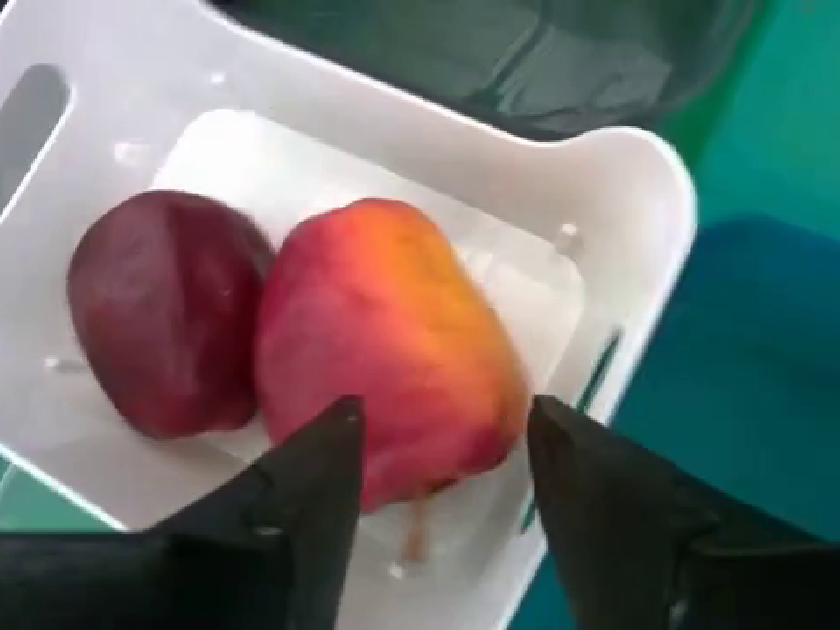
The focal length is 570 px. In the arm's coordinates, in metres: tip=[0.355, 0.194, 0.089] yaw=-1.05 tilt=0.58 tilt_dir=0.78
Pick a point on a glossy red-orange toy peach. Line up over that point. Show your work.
Glossy red-orange toy peach: at (387, 342)
Going straight down, the gripper lands at: (461, 424)
Gap right in the image ≈ -0.016 m
Gap up in the image ≈ 0.020 m
Image right, in the arm's axes = (cos(yaw), sin(yaw)) = (cos(-1.05), sin(-1.05)) = (0.498, -0.867)
Image up, in the arm's axes = (-sin(yaw), cos(yaw)) = (0.867, 0.498)
Move = gap right * image right + gap up * image up = -0.016 * (0.498, -0.867) + 0.020 * (0.867, 0.498) = (0.009, 0.024) m
Target = tip + move = (0.355, 0.194) + (0.009, 0.024) = (0.364, 0.218) m
Distance to move = sqrt(0.009^2 + 0.024^2) = 0.026 m
Lined up before the move (within 0.02 m)? 0.026 >= 0.02, so no
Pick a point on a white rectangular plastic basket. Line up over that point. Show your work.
White rectangular plastic basket: at (632, 193)
Going straight down, the gripper lands at: (461, 424)
Gap right in the image ≈ 0.044 m
Gap up in the image ≈ 0.056 m
Image right, in the arm's axes = (cos(yaw), sin(yaw)) = (cos(-1.05), sin(-1.05)) = (0.498, -0.867)
Image up, in the arm's axes = (-sin(yaw), cos(yaw)) = (0.867, 0.498)
Move = gap right * image right + gap up * image up = 0.044 * (0.498, -0.867) + 0.056 * (0.867, 0.498) = (0.070, -0.010) m
Target = tip + move = (0.355, 0.194) + (0.070, -0.010) = (0.425, 0.184) m
Distance to move = sqrt(0.070^2 + (-0.010)^2) = 0.071 m
Lined up before the move (within 0.02 m)? 0.071 >= 0.02, so no
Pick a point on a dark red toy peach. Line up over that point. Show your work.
Dark red toy peach: at (168, 333)
Going straight down, the gripper lands at: (461, 424)
Gap right in the image ≈ -0.083 m
Gap up in the image ≈ 0.027 m
Image right, in the arm's axes = (cos(yaw), sin(yaw)) = (cos(-1.05), sin(-1.05)) = (0.498, -0.867)
Image up, in the arm's axes = (-sin(yaw), cos(yaw)) = (0.867, 0.498)
Move = gap right * image right + gap up * image up = -0.083 * (0.498, -0.867) + 0.027 * (0.867, 0.498) = (-0.018, 0.085) m
Target = tip + move = (0.355, 0.194) + (-0.018, 0.085) = (0.337, 0.279) m
Distance to move = sqrt((-0.018)^2 + 0.085^2) = 0.087 m
Lined up before the move (within 0.02 m)? 0.087 >= 0.02, so no
